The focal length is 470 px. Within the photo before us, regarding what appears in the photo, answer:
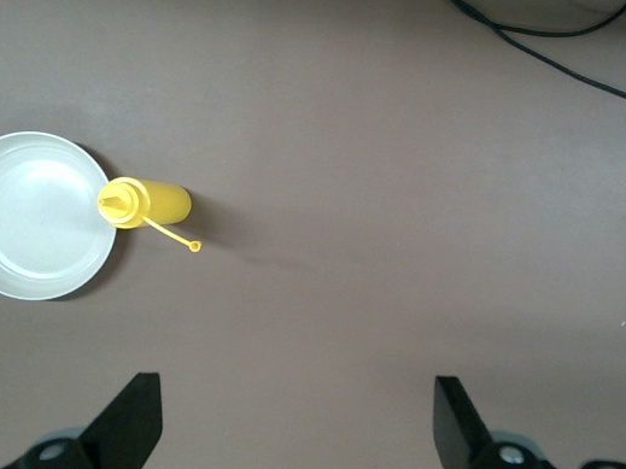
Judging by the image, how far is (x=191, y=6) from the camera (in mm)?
557

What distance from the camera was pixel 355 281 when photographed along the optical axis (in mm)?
576

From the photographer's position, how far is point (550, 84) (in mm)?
551

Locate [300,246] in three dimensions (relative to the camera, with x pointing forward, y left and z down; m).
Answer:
(0.574, 0.014, 0.014)

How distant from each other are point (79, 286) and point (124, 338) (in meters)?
0.085

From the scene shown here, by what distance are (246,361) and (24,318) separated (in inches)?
11.01

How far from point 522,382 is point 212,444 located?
1.302 feet

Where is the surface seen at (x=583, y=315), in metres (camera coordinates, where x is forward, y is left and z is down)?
(0.572, -0.339, 0.101)

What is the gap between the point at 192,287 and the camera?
582 millimetres

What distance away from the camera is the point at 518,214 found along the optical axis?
0.564m

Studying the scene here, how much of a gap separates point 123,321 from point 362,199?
33.1 centimetres

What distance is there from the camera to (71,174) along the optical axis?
56.9 centimetres

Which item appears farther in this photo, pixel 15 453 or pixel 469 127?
pixel 15 453

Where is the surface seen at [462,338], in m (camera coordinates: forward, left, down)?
(0.578, -0.186, 0.129)

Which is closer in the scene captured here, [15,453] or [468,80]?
[468,80]

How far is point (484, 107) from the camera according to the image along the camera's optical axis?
1.822ft

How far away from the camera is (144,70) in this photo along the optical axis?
1.851 feet

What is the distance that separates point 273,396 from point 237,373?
53 mm

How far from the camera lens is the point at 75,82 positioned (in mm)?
568

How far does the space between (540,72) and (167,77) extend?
1.496 feet
